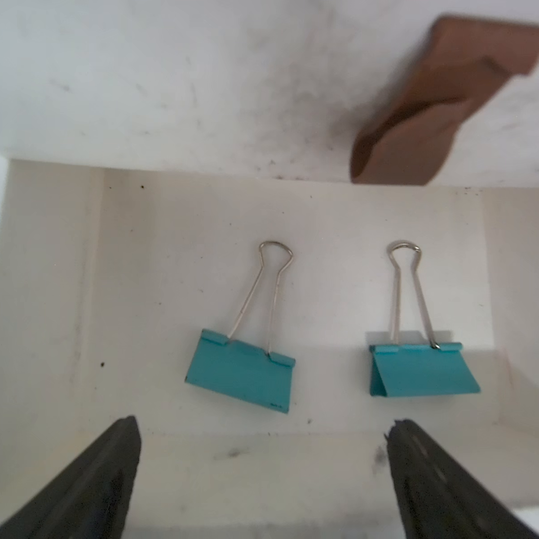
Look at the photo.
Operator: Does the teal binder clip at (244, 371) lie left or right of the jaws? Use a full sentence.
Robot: In the photo, the teal binder clip at (244, 371) is found to the left of the gripper.
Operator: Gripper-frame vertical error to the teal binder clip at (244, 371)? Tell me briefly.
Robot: Move the gripper 3 cm down.
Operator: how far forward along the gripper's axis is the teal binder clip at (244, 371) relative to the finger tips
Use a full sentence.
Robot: Only counting the approach direction, the teal binder clip at (244, 371) is forward of the fingertip plane by 5 cm.
